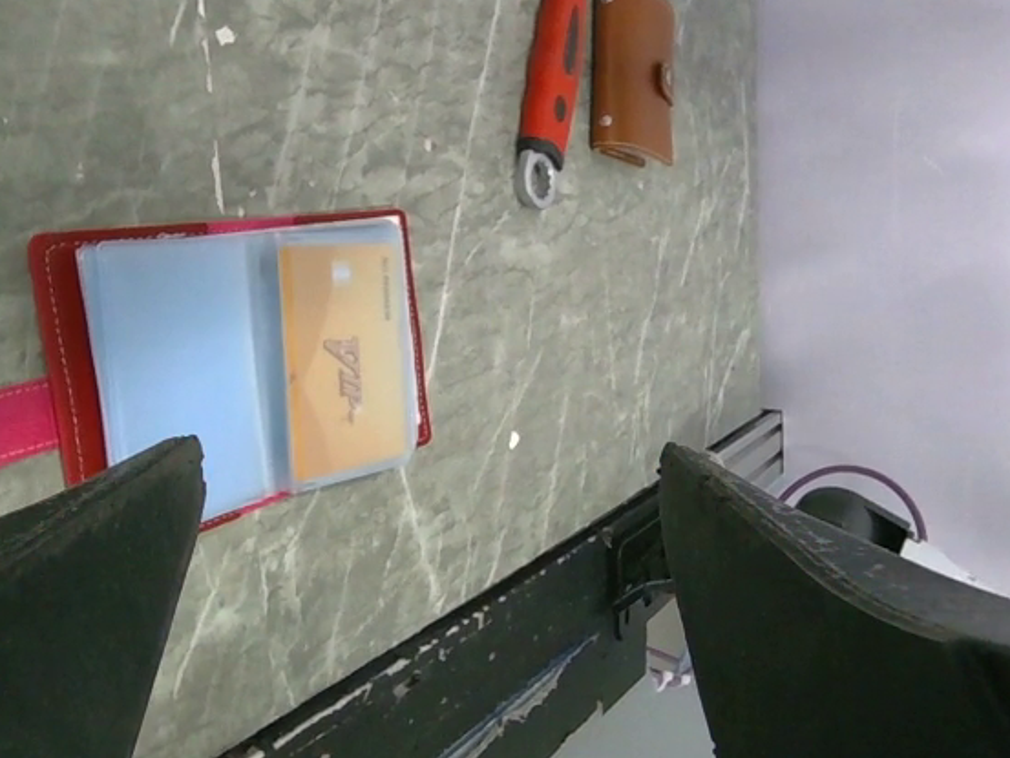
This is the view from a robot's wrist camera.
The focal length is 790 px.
Please tell me how long the tan-orange credit card is. (Unit: inches) Digits only.
3.4

Does the tan-orange credit card or the brown wallet sit farther from the camera?
brown wallet

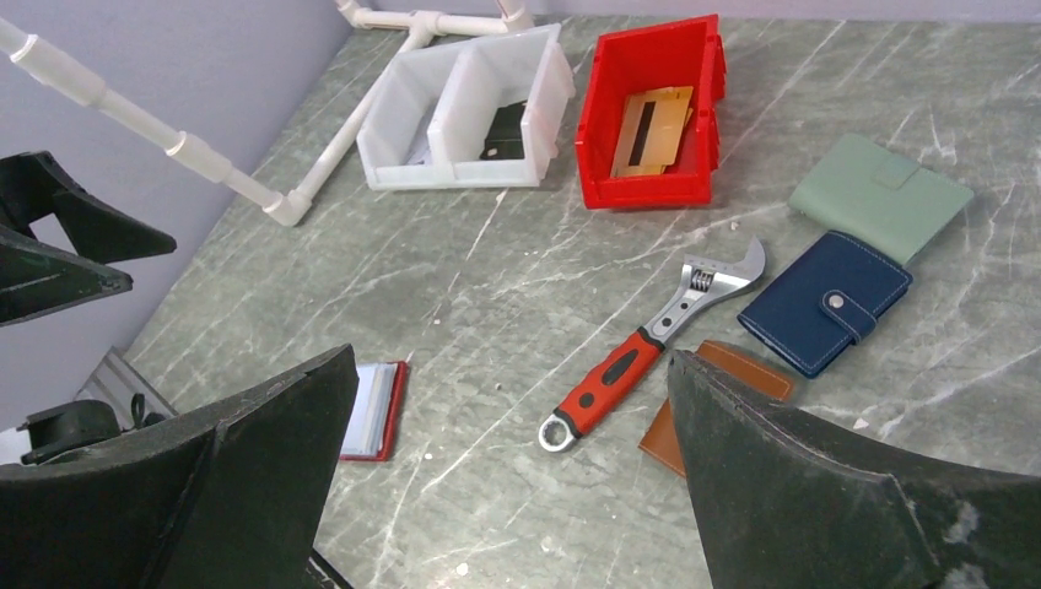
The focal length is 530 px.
Please tell me how long the card holder @ (x=814, y=312) is. (Unit: inches) Digits only.
4.3

